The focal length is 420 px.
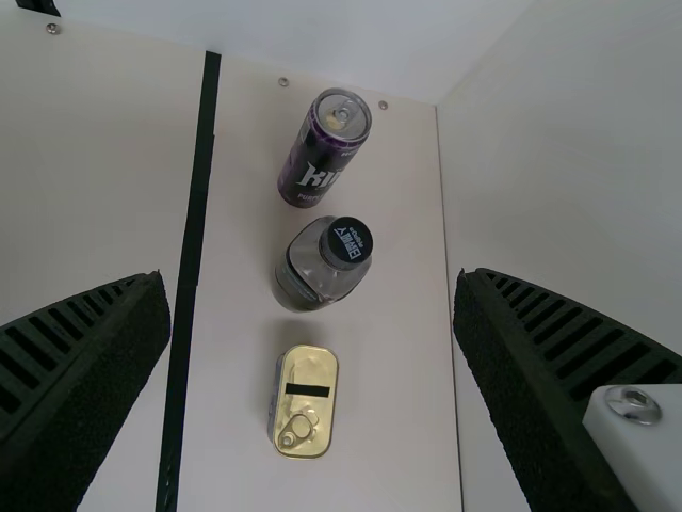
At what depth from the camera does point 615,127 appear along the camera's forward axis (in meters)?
0.338

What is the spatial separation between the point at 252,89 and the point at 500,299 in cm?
49.7

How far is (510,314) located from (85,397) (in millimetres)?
83

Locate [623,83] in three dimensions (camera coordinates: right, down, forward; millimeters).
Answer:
(228, -139, 335)

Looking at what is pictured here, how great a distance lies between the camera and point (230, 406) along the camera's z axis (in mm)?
411

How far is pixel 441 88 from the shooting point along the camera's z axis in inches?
22.67

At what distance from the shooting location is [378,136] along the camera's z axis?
56.3 cm

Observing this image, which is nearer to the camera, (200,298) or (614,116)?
(614,116)

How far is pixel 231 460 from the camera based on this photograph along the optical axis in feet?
1.307

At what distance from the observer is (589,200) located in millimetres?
355

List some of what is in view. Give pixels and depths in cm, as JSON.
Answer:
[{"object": "bottle", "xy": [321, 273], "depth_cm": 33.8}]

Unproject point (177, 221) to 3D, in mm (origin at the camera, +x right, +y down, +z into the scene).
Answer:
(-174, -36, 443)

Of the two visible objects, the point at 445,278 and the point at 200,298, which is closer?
the point at 200,298

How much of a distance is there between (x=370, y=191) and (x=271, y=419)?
0.292m

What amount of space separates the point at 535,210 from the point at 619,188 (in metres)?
0.088

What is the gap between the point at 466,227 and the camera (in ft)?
1.695

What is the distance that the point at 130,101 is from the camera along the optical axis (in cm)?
46.1

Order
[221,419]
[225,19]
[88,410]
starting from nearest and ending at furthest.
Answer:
1. [88,410]
2. [221,419]
3. [225,19]
